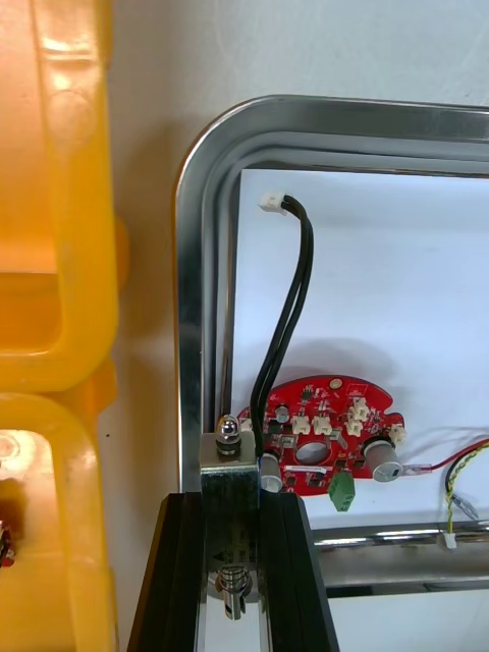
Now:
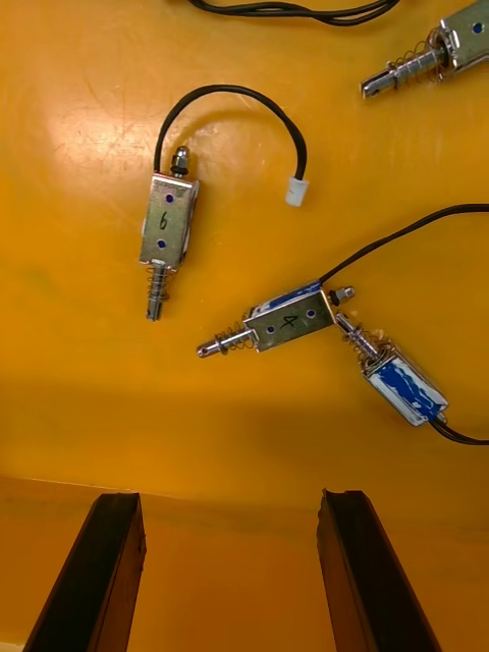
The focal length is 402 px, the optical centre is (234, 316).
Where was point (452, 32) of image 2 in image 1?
out of view
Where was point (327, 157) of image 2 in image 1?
out of view
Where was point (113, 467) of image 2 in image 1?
out of view
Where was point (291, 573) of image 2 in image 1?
out of view
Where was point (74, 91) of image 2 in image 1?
out of view
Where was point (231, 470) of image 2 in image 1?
out of view
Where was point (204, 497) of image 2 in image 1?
out of view
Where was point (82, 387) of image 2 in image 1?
out of view
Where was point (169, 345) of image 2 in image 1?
out of view
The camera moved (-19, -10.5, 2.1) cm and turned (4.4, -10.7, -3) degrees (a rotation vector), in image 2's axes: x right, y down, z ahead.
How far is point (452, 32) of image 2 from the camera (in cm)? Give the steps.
Match in image 1: out of view, so can't triangulate
Estimated depth ≈ 10.9 cm
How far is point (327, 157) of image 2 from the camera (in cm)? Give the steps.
Match in image 1: out of view, so can't triangulate
Estimated depth ≈ 13.4 cm
